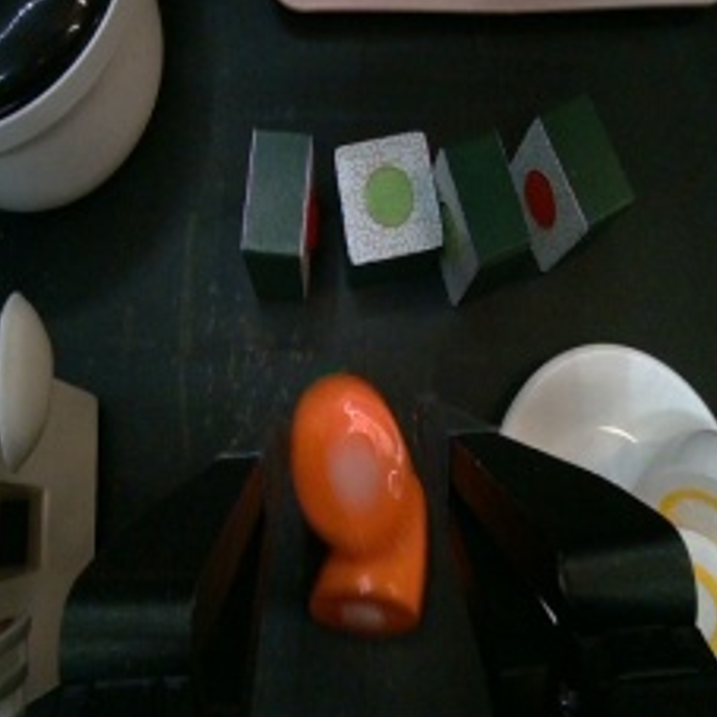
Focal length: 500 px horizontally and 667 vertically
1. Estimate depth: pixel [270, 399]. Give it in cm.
20.5 cm
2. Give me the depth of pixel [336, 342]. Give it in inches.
8.3 in
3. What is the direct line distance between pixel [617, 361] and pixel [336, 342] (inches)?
4.6 in
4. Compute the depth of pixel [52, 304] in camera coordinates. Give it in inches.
8.1 in
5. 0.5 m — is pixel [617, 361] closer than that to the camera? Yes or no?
yes
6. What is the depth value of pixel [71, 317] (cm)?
20.6 cm
